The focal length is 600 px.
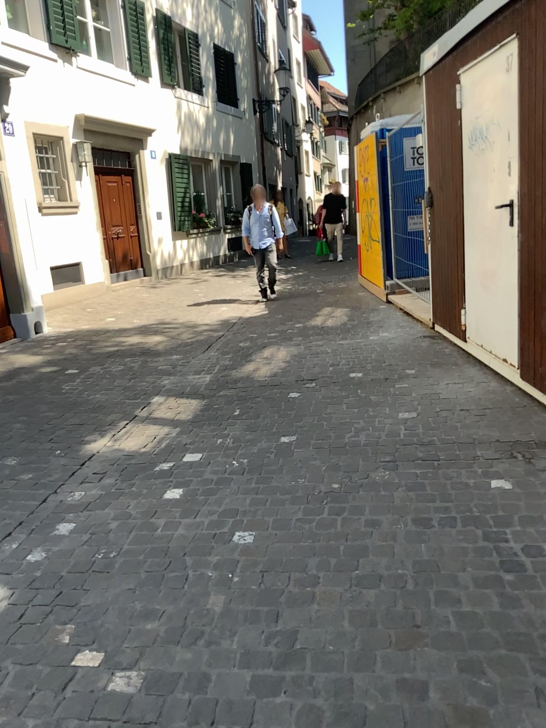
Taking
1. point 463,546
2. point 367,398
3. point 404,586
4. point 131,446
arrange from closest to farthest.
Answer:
point 404,586, point 463,546, point 131,446, point 367,398

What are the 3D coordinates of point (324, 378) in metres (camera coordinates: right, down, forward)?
(0.40, 0.13, 4.78)

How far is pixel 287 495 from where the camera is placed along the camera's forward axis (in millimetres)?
2918

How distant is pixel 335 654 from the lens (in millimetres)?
1865

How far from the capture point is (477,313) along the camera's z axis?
435cm

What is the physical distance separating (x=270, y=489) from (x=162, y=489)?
0.58 metres

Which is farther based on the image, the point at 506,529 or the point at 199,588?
the point at 506,529

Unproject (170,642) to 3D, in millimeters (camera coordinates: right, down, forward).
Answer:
(-344, 933, 1993)

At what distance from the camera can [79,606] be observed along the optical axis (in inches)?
88.0

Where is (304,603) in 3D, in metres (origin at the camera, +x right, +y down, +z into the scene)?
(0.11, 0.85, 2.12)

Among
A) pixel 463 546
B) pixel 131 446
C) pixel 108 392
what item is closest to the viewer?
pixel 463 546

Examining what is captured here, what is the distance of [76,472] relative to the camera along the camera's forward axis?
3.44m

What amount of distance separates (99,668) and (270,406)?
2.47 m

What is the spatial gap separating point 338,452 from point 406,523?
0.83m

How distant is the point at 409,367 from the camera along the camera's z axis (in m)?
4.84

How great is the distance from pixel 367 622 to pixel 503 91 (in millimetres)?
3228

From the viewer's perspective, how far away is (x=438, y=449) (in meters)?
3.25

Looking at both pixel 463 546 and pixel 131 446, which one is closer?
pixel 463 546

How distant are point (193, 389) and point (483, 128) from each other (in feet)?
9.36

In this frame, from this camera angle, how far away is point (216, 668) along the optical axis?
1860 millimetres

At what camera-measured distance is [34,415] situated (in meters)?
4.48

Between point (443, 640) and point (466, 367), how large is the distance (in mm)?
3111

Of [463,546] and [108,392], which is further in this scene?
[108,392]
